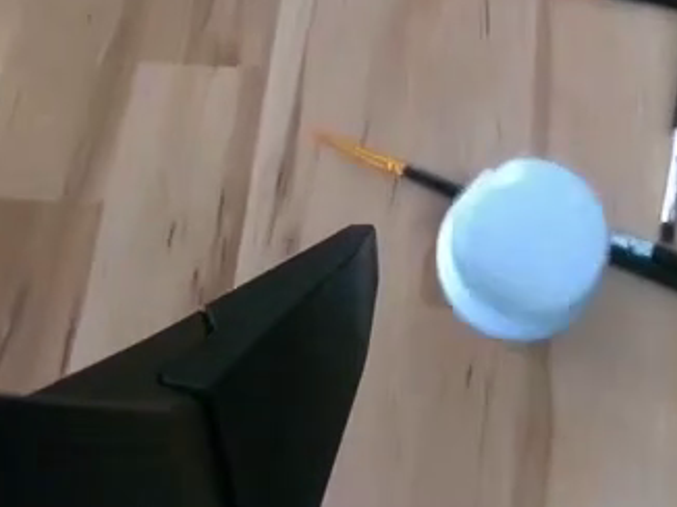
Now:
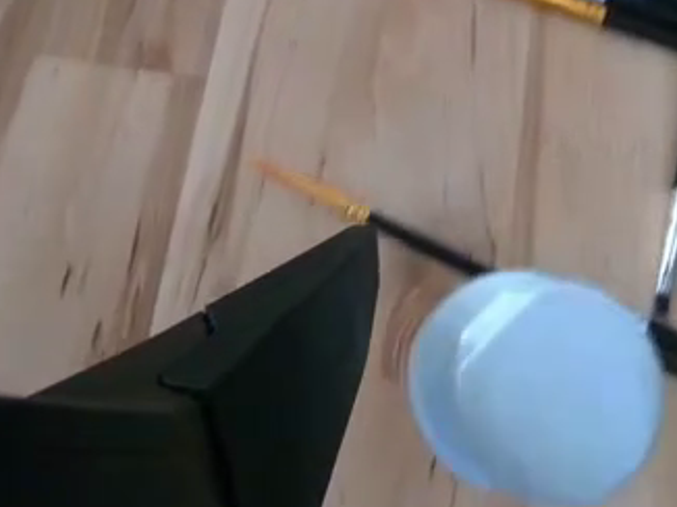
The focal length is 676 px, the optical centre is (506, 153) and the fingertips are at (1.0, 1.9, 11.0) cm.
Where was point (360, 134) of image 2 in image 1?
[395, 103]
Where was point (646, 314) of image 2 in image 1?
[653, 240]
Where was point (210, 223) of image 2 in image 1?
[278, 185]
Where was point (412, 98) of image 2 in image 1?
[437, 70]
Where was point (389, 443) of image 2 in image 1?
[430, 356]
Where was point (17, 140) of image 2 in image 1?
[130, 129]
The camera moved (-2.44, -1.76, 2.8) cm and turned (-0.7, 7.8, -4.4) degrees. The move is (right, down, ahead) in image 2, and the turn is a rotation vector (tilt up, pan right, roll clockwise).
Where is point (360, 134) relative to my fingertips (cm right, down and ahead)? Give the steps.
Match in image 1: (395, 103)
Lens distortion: small
Without the rotation = (395, 103) rotated by (0.7, -7.8, 4.4) degrees = (302, 81)
Shift in x = 302 - 360 = -58 px
Pixels from centre = 302 - 506 = -204 px
Depth = (focal length * move right - pixels from centre * move ahead) / shift = (676 * (-2.44) - (-204) * 2.8) / (-58) = (-1649.44 - (-571.2)) / (-58) = -1078.24 / (-58) = 18.6 cm
Right of the camera = (x - centre x) * depth / focal length = (360 - 506) * 18.6 / 676 = -4.0 cm
Down from the camera = (y - centre y) * depth / focal length = (134 - 153) * 18.6 / 676 = -0.5 cm
From the fingertips = (right, down, depth) - fingertips = (-4.0, -0.5, 18.6) - (1.0, 1.9, 11.0) = (-5.0, -2.4, 7.6) cm
Between the fingers? no
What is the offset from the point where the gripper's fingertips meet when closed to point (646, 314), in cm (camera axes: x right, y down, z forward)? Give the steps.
Match in image 1: (653, 240)
Lens distortion: small
Without the rotation = (653, 240) rotated by (0.7, -7.8, 4.4) degrees = (552, 237)
Shift in x = 552 - 646 = -94 px
Pixels from centre = 552 - 506 = 46 px
Depth = (focal length * move right - pixels from centre * move ahead) / shift = (676 * (-2.44) - 46 * 2.8) / (-94) = (-1649.44 - 128.8) / (-94) = -1778.24 / (-94) = 18.9 cm
Right of the camera = (x - centre x) * depth / focal length = (646 - 506) * 18.9 / 676 = 3.9 cm
Down from the camera = (y - centre y) * depth / focal length = (314 - 153) * 18.9 / 676 = 4.5 cm
From the fingertips = (right, down, depth) - fingertips = (3.9, 4.5, 18.9) - (1.0, 1.9, 11.0) = (2.9, 2.6, 7.9) cm
Between the fingers? no
